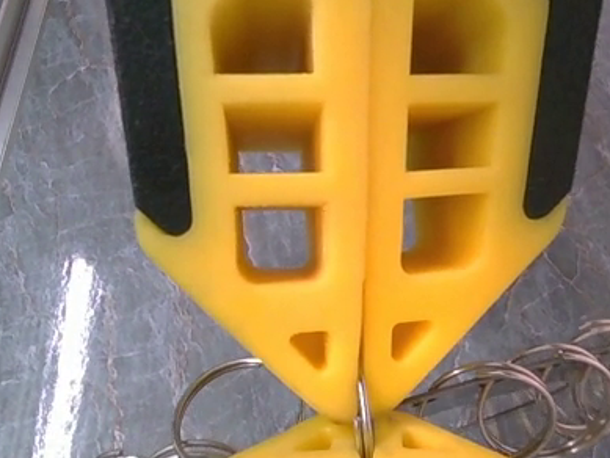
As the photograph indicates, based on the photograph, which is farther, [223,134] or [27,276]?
[27,276]

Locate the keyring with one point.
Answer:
(577, 389)

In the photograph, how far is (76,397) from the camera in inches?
9.73

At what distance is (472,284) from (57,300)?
22.6 centimetres

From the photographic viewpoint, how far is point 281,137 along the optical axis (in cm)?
7.8

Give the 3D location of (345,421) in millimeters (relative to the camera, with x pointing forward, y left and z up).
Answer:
(85, -6, -26)

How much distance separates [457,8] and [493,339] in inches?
8.13

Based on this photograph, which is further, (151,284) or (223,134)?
(151,284)

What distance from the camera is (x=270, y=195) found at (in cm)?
7.1

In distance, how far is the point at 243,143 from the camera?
80 mm

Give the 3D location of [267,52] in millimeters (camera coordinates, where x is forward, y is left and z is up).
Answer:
(79, 5, 23)

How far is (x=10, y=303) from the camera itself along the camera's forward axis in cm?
26.5

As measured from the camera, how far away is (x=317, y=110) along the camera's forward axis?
0.069 meters

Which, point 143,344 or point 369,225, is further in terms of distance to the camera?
point 143,344

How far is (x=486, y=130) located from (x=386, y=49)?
1.7 centimetres

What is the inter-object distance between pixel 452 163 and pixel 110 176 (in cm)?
23.8

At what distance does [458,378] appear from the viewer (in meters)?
0.252

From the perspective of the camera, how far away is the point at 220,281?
7.4 centimetres
